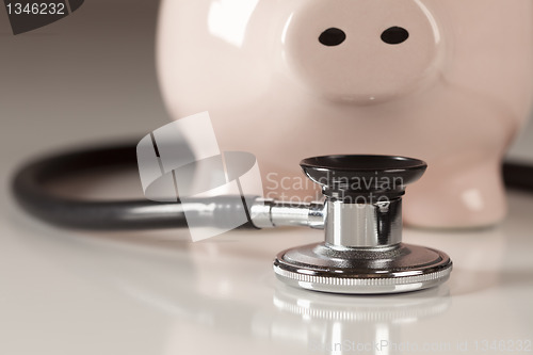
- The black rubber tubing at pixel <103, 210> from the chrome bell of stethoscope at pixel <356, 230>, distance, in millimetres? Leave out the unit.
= 85
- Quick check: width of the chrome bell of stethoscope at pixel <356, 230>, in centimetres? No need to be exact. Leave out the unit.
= 5
